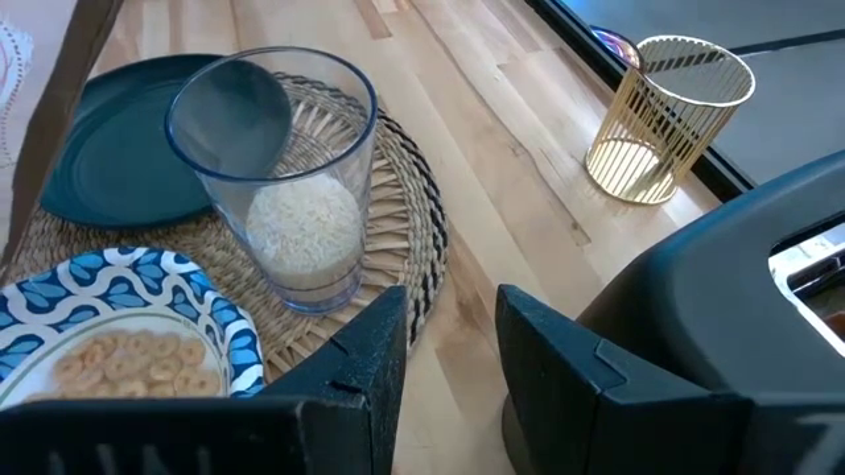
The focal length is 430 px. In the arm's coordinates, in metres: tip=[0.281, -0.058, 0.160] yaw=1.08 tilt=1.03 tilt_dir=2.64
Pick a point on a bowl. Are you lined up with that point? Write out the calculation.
Bowl: pixel (126, 359)
Where the gripper would land, going straight down: (439, 452)
Error right in the picture: about -0.189 m
Error up in the picture: about 0.048 m
Picture right, in the arm's axes = (cos(yaw), sin(yaw)) = (cos(1.08), sin(1.08)) = (0.471, 0.882)
Picture up, in the arm's axes = (-sin(yaw), cos(yaw)) = (-0.882, 0.471)
Move = error right * picture right + error up * picture up = -0.189 * (0.471, 0.882) + 0.048 * (-0.882, 0.471) = (-0.131, -0.144) m
Goal = tip + move = (0.281, -0.058) + (-0.131, -0.144) = (0.150, -0.202) m
Length of the move = sqrt((-0.131)^2 + (-0.144)^2) = 0.195 m
Lined up (within 0.02 m)? 0.195 >= 0.02, so no
